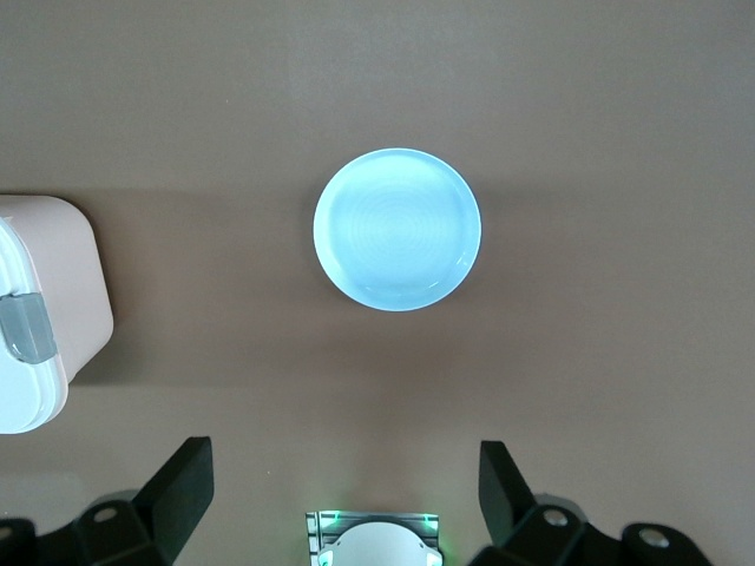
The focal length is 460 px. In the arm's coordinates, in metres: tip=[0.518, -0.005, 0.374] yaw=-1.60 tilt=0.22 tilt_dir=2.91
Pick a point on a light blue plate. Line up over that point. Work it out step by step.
Light blue plate: at (396, 215)
Going straight down, the gripper lands at: (382, 229)
Offset right in the picture ≈ 0.018 m
Offset up in the picture ≈ 0.016 m
Picture right, in the arm's axes = (cos(yaw), sin(yaw)) = (cos(-1.60), sin(-1.60)) = (-0.029, -1.000)
Picture up, in the arm's axes = (-sin(yaw), cos(yaw)) = (1.000, -0.029)
Move = offset right × picture right + offset up × picture up = 0.018 × (-0.029, -1.000) + 0.016 × (1.000, -0.029) = (0.015, -0.018) m
New position = tip + move = (0.518, -0.005) + (0.015, -0.018) = (0.533, -0.023) m
Length of the move = √(0.015² + (-0.018)²) = 0.023 m
Lined up to begin with (within 0.02 m)? 0.023 ≥ 0.02, so no
